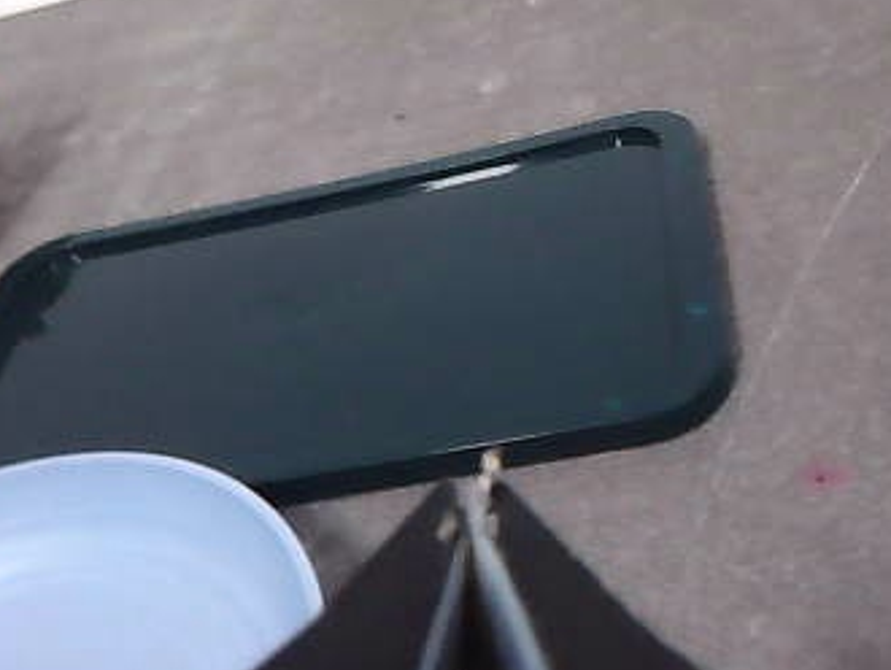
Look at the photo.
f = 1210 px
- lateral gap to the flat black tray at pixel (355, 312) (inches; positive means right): -1.4
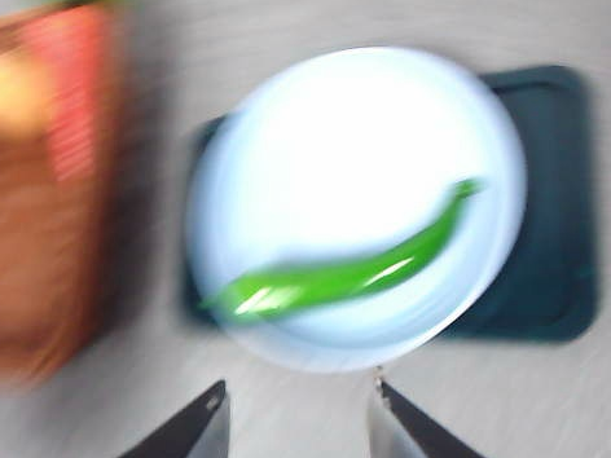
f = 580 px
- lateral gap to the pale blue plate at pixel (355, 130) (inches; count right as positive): 1.4
